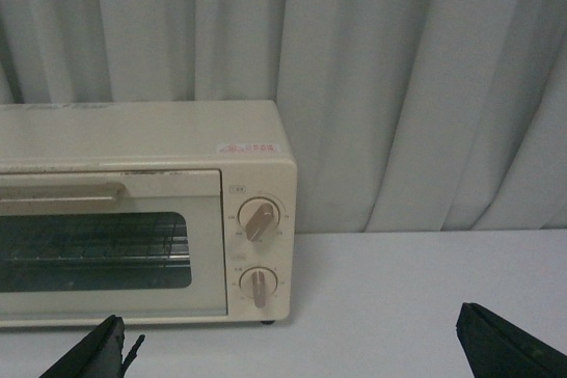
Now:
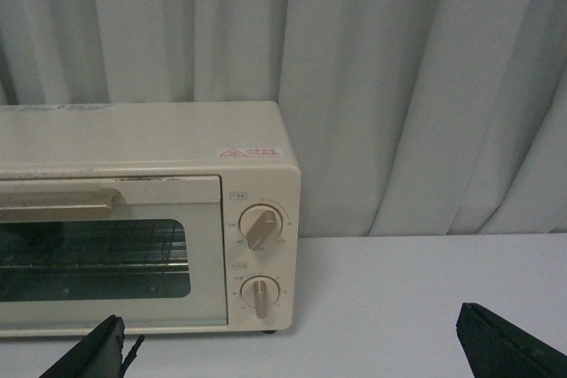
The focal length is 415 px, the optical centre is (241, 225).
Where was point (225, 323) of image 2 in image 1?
[225, 313]
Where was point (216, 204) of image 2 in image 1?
[216, 197]
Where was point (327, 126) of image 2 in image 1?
[324, 124]
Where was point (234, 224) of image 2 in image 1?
[233, 217]
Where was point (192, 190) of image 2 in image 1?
[193, 184]
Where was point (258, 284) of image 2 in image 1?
[256, 274]
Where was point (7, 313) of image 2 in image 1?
[15, 303]
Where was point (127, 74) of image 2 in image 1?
[130, 73]
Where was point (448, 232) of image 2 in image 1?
[442, 228]
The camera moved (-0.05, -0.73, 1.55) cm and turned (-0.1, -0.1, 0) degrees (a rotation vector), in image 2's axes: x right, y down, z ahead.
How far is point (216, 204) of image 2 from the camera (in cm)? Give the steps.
Match in image 1: (216, 197)
Lens distortion: small
With the camera's turn undone = (216, 197) rotated by (0.1, 0.1, 0) degrees = (217, 196)
Disparity in y = 196 − 204 = -8 px, too small to triangulate
Estimated depth ≈ 33.5 cm
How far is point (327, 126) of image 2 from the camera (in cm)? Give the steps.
Match in image 1: (324, 124)
Lens distortion: small
With the camera's turn undone = (324, 124) rotated by (0.1, 0.1, 0) degrees = (325, 123)
Disparity in y = 123 − 126 = -3 px, too small to triangulate
Estimated depth ≈ 51.0 cm
